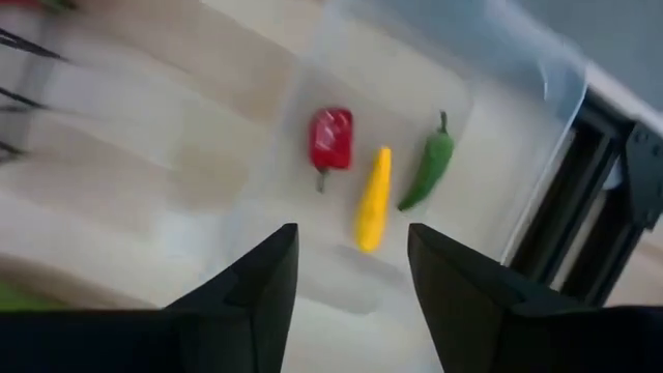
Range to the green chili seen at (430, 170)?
approx. 0.206 m

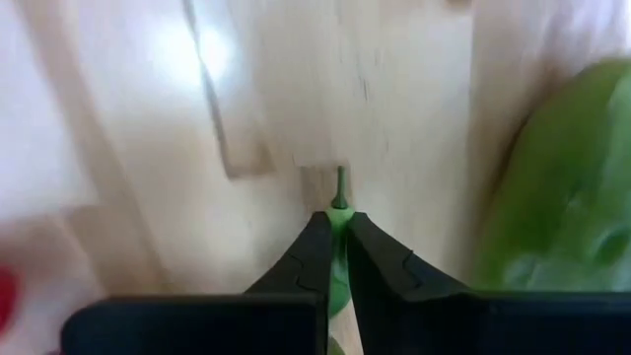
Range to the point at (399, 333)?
approx. 0.060 m

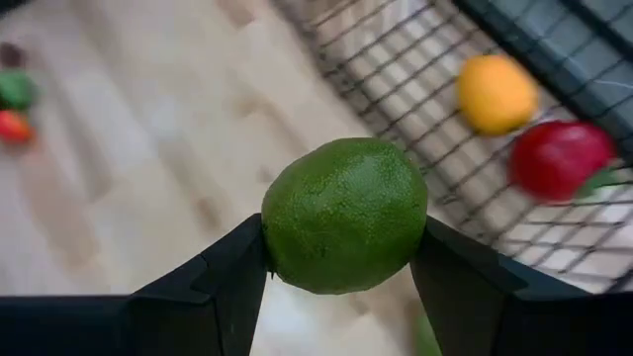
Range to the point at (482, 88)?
approx. 0.274 m

